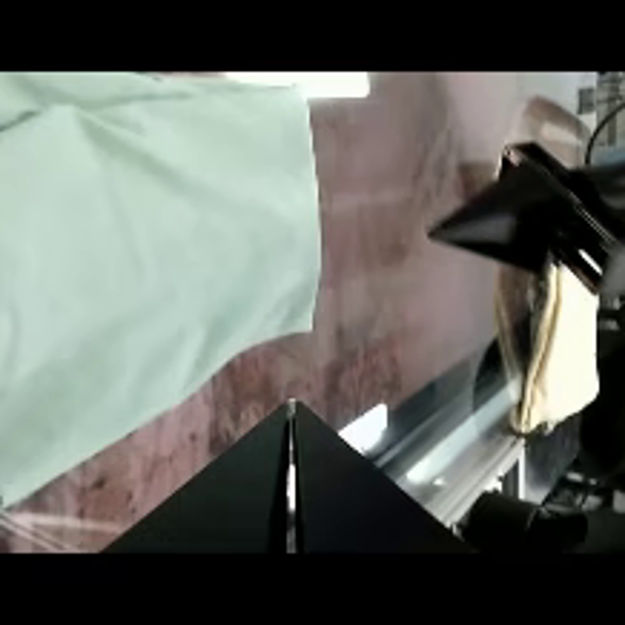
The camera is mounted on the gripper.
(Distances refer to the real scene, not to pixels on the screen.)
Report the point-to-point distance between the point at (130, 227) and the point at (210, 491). 303 millimetres
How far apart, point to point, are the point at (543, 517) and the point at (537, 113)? 536 millimetres
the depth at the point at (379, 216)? 666 millimetres
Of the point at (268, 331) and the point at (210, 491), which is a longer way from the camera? the point at (268, 331)
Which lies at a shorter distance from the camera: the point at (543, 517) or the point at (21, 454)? the point at (21, 454)
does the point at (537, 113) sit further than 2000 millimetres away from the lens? no
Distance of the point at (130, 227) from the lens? 398 millimetres
